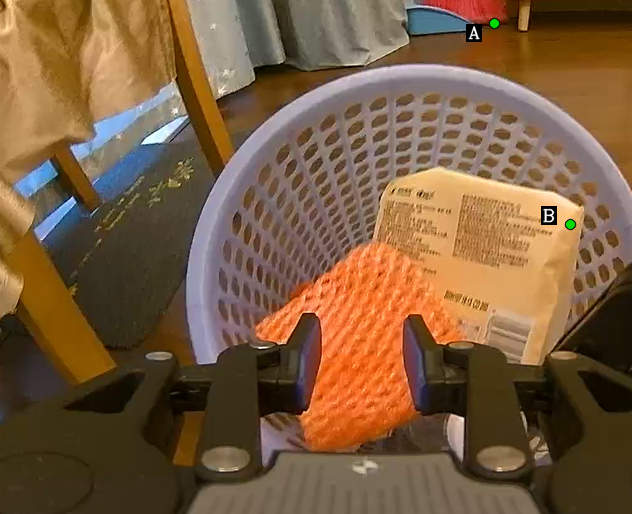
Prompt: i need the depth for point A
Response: Approximately 51.4 inches.

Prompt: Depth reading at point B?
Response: Its depth is about 7.3 inches.

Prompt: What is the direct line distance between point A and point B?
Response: roughly 55.6 inches

